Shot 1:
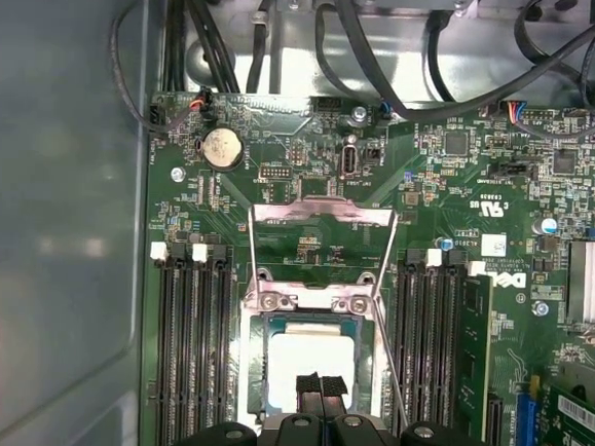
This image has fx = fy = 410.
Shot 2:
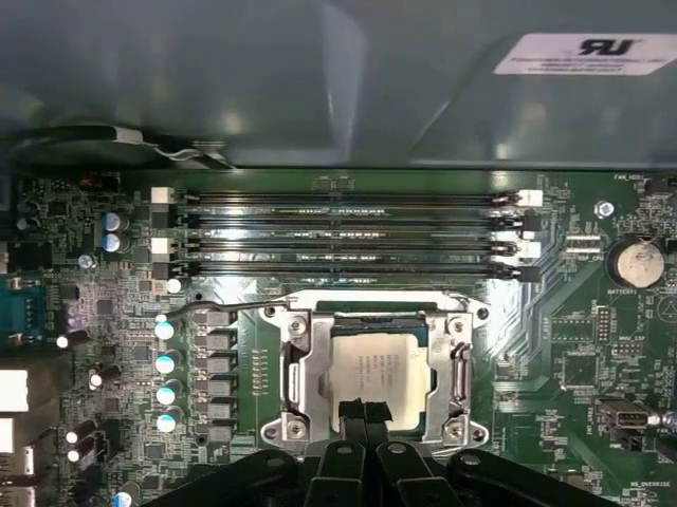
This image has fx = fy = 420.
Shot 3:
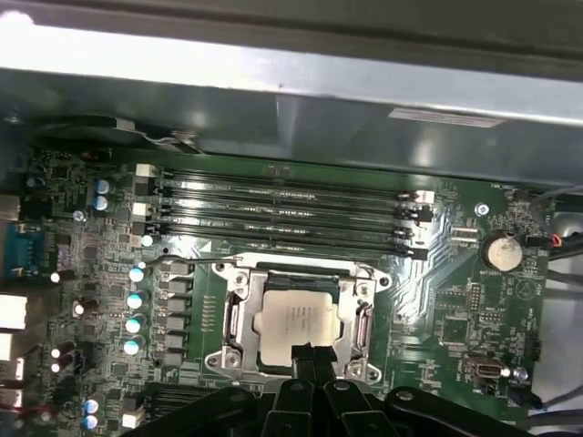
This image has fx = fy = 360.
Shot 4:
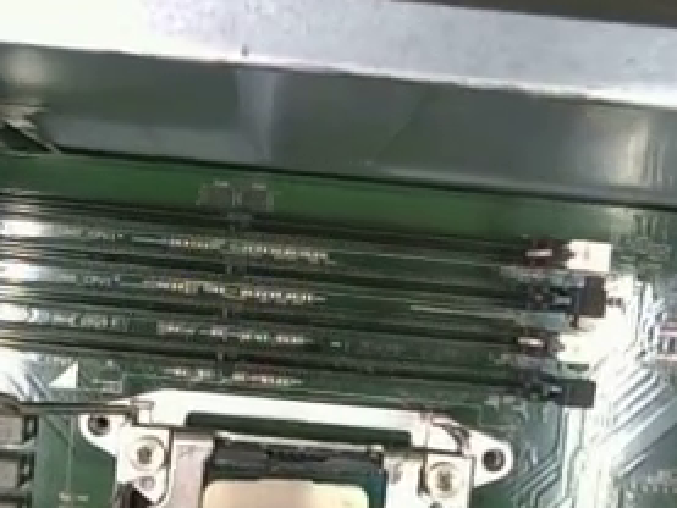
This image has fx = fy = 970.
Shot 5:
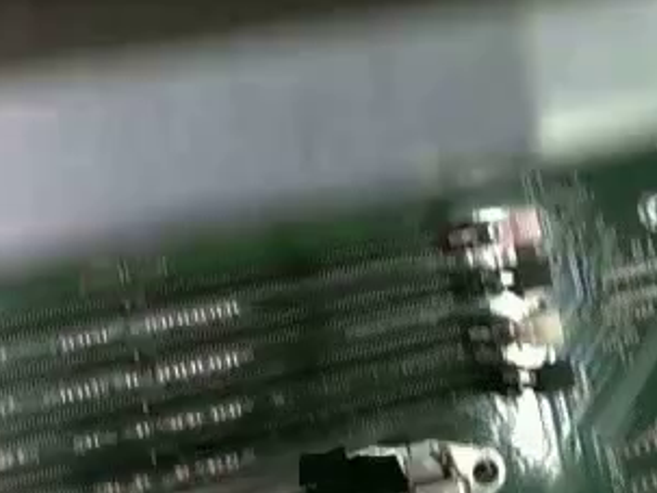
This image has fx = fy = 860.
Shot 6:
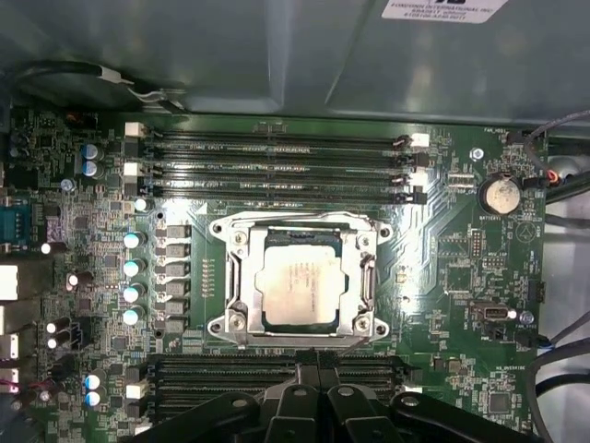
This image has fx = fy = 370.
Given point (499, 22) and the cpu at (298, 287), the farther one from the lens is the cpu at (298, 287).
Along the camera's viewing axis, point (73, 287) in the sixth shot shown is nineteen centimetres out.
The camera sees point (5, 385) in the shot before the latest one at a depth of seventeen centimetres.
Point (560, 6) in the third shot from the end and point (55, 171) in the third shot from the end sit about seventeen centimetres from each other.
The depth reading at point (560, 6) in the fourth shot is eight centimetres.
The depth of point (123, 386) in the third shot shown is twenty-one centimetres.
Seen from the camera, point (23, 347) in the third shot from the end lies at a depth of twenty-two centimetres.
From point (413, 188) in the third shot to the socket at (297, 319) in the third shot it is ten centimetres.
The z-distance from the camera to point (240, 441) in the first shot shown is ten centimetres.
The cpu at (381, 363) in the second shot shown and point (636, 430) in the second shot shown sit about twelve centimetres from each other.
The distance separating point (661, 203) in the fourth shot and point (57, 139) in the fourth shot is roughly fourteen centimetres.
